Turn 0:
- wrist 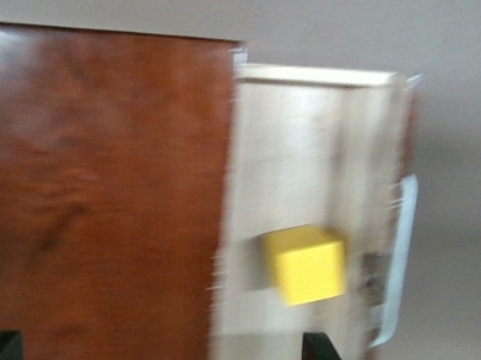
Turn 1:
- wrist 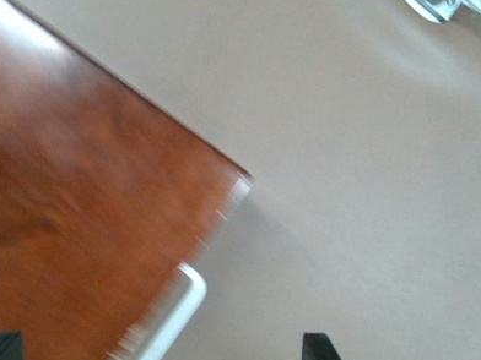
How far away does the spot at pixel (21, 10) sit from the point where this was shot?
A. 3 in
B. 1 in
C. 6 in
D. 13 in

D

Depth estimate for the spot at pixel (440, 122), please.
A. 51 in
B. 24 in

B

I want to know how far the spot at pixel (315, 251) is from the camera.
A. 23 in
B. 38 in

A

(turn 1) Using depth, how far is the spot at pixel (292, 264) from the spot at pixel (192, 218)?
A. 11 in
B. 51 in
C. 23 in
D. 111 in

A

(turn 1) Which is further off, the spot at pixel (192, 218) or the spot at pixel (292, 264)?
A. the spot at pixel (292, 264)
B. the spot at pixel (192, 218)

A

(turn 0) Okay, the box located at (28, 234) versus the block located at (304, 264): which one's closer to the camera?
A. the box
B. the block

A

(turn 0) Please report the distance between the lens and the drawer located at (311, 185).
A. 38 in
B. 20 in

B

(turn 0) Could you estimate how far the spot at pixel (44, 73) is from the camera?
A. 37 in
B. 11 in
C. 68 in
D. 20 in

B

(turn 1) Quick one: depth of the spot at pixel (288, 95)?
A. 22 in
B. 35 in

A

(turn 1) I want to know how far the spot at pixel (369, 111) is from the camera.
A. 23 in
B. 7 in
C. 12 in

A

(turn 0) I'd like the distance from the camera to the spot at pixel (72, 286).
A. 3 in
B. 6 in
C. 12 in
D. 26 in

C

